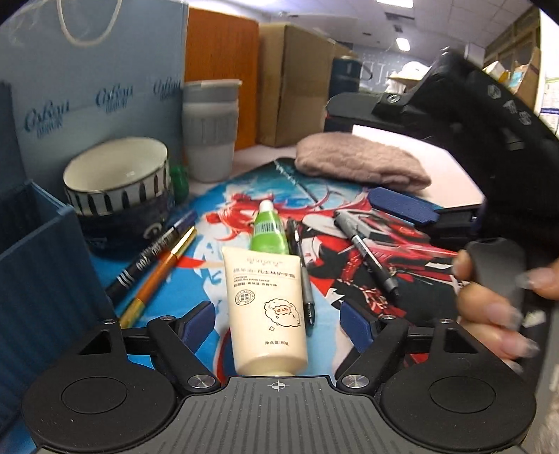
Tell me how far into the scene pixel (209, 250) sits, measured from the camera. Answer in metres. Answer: roughly 0.234 metres
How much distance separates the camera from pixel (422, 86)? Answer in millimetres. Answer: roughly 81 millimetres
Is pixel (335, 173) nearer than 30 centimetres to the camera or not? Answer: no
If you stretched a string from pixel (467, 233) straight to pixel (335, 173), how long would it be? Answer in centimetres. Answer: roughly 27.5 centimetres
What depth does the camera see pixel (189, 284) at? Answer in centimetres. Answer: roughly 19.6 centimetres
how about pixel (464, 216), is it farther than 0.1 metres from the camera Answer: yes
